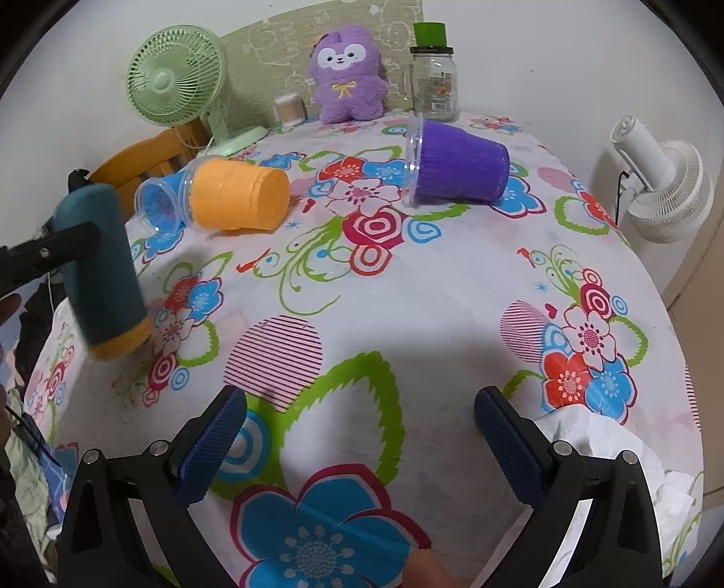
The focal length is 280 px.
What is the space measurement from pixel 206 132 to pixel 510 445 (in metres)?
0.825

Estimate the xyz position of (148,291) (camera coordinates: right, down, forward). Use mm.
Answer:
(-200, -17, 209)

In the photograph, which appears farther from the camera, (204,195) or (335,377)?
(204,195)

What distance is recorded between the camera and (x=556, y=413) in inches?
3.73

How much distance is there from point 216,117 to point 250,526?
65.2cm

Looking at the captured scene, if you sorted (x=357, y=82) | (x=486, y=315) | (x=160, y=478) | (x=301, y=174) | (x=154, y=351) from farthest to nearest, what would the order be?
(x=357, y=82)
(x=301, y=174)
(x=154, y=351)
(x=486, y=315)
(x=160, y=478)

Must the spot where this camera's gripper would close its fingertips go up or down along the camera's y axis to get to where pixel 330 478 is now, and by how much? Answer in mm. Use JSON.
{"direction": "down", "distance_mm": 35}

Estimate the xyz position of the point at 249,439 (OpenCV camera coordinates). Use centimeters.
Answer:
(-5.4, 6.3, 11.7)

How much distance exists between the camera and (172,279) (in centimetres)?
21.1

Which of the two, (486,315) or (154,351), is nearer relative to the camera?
(486,315)

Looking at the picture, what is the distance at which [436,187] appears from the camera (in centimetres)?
18.6

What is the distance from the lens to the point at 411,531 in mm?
83

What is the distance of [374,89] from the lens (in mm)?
385

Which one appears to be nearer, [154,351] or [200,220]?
[154,351]

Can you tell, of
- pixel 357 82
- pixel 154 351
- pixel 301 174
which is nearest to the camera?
pixel 154 351

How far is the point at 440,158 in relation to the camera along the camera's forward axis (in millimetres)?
168

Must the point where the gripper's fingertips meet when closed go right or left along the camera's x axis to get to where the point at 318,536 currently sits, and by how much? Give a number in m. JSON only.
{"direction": "left", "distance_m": 0.018}

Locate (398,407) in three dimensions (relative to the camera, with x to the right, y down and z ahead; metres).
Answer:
(0.017, 0.044, 0.118)

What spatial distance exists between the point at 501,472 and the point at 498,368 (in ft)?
0.164

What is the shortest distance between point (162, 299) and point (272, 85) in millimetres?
558

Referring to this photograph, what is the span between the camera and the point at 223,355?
0.151 m

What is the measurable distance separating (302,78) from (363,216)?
50.1cm

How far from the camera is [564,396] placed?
10.3 centimetres

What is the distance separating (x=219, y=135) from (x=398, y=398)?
0.615m

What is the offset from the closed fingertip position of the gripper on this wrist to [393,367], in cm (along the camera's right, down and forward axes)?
(1.5, -0.9, 0.1)

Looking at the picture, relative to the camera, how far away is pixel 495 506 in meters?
0.082

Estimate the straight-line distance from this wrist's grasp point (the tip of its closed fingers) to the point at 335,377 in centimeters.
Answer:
1.4
